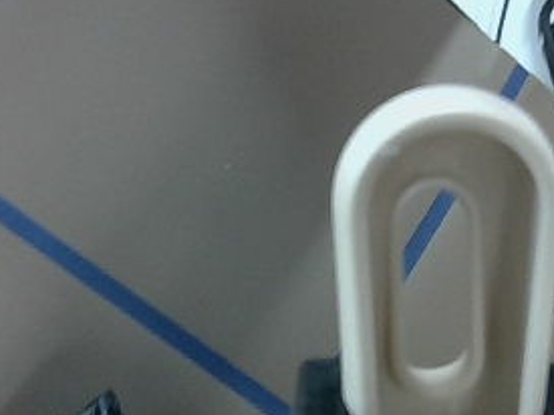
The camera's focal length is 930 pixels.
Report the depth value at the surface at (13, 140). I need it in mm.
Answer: Looks like 436 mm.
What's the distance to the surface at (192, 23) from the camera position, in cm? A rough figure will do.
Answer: 48 cm from the camera.
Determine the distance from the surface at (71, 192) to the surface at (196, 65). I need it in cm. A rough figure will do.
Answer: It comes to 9 cm.
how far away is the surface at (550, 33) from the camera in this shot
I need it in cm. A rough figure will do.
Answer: Around 62 cm.
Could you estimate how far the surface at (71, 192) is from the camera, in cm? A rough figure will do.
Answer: The camera is 44 cm from the surface at (71, 192).
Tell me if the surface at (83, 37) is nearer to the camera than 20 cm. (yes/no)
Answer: No.
